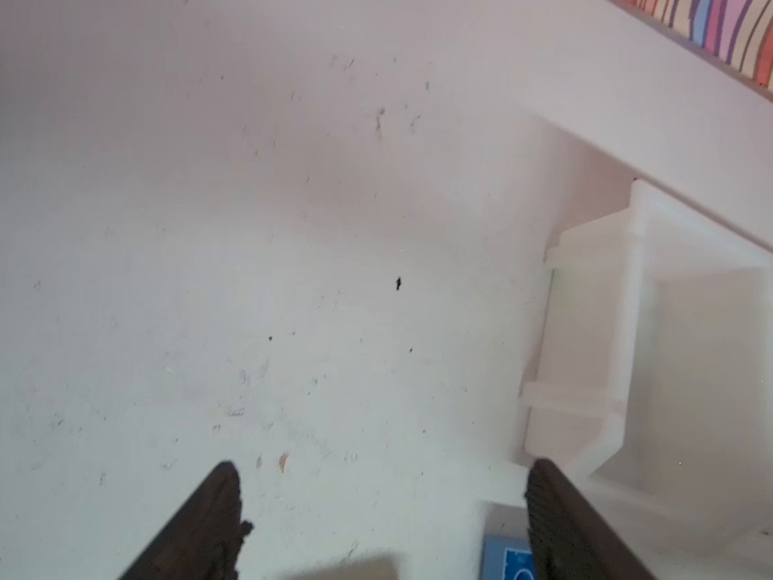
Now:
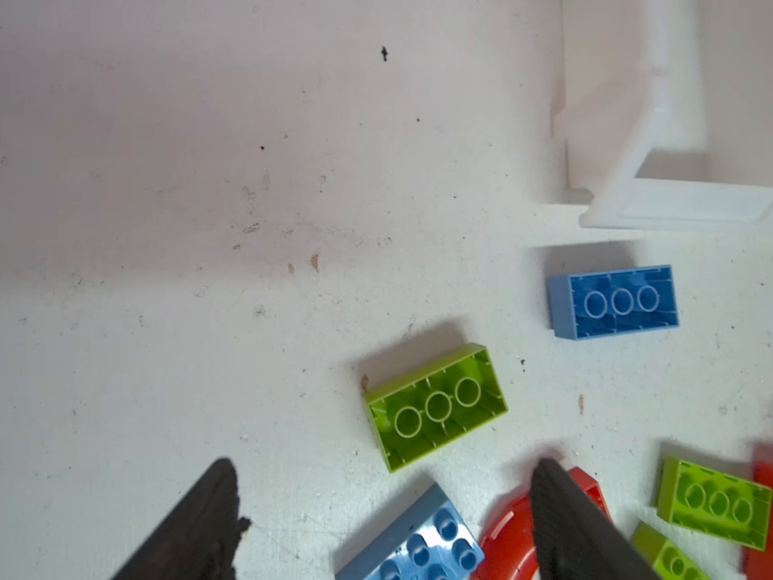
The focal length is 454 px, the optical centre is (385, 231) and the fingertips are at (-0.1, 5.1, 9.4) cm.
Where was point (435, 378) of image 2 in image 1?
out of view
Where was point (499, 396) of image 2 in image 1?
out of view
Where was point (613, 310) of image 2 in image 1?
out of view
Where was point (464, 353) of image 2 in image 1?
out of view
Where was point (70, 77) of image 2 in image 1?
[125, 227]
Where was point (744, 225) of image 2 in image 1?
[666, 540]
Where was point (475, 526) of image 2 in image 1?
out of view
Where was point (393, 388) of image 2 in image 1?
out of view
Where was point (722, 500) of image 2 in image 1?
out of view
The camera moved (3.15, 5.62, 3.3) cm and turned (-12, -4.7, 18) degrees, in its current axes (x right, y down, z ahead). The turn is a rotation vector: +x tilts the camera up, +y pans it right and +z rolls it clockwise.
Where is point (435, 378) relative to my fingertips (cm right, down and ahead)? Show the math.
In image 1: out of view, so can't triangulate
Estimated depth ≈ 22.6 cm
Right of the camera ≈ 2.5 cm
Down from the camera ≈ 6.8 cm
Offset = (right, down, depth) − fingertips = (2.5, 6.8, 22.6) − (-0.1, 5.1, 9.4) = (2.6, 1.7, 13.2) cm
Would closing now pinch that exact spot? no
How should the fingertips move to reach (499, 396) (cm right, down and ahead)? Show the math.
In image 1: out of view, so can't triangulate
Estimated depth ≈ 22.1 cm
Right of the camera ≈ 5.6 cm
Down from the camera ≈ 7.5 cm
Offset = (right, down, depth) − fingertips = (5.6, 7.5, 22.1) − (-0.1, 5.1, 9.4) = (5.7, 2.4, 12.7) cm
Would closing now pinch that exact spot? no
